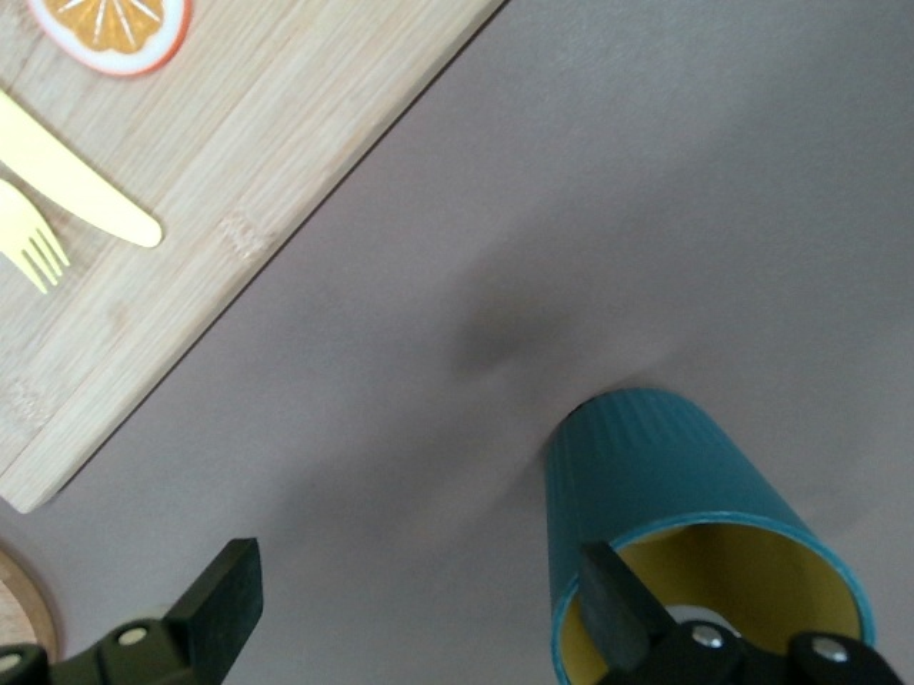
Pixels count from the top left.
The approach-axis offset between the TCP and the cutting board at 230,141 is 4.9 cm.
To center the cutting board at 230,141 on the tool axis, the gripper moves 7.1 cm to the left and 12.8 cm up.
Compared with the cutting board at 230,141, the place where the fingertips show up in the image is lower.
